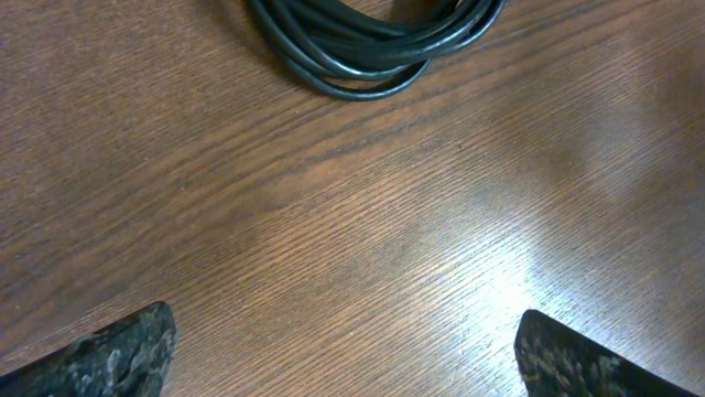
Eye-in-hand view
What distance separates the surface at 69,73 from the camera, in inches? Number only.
5.5

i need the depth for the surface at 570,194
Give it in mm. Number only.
193

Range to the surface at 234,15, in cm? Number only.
15.6

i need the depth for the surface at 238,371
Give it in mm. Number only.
148

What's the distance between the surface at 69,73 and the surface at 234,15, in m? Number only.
0.069

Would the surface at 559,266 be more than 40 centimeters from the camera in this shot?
No

